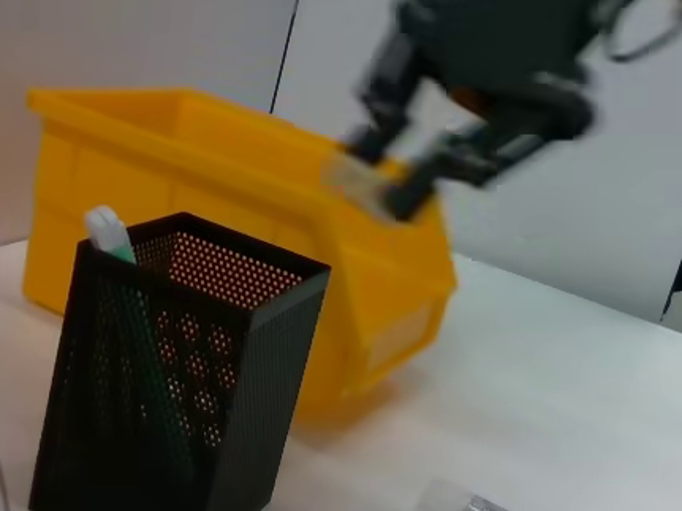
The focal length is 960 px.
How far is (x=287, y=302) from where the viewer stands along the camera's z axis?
0.35 meters

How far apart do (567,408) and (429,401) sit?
0.318 ft

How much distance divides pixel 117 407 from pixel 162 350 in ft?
0.10

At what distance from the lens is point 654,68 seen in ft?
2.64

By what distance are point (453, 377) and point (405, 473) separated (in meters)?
0.13

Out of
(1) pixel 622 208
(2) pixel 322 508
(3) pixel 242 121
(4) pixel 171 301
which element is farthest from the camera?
(1) pixel 622 208

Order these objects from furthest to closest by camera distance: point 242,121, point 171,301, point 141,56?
point 141,56 > point 242,121 > point 171,301

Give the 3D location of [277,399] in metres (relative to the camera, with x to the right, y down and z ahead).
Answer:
(-0.025, 0.056, 0.381)

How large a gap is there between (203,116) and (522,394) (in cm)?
26.7

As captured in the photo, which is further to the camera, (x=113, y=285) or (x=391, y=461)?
(x=391, y=461)

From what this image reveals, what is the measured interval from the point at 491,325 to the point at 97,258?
41.9cm

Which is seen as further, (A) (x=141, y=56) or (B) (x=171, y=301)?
(A) (x=141, y=56)

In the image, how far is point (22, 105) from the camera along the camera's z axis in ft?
2.00

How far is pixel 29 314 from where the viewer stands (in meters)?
0.54

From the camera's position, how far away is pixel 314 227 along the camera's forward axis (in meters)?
0.45

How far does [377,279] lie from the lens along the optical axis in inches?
22.60

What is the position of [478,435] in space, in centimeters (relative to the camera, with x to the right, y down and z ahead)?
(7.5, 9.8, 52.7)

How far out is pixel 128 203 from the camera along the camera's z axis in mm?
498

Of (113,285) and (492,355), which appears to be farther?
(492,355)

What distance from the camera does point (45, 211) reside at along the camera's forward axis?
20.66 inches

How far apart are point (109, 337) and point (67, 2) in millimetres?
343

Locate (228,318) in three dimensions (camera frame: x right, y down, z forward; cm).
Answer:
(-3.8, 2.1, 32.7)

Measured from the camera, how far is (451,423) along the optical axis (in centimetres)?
53.4
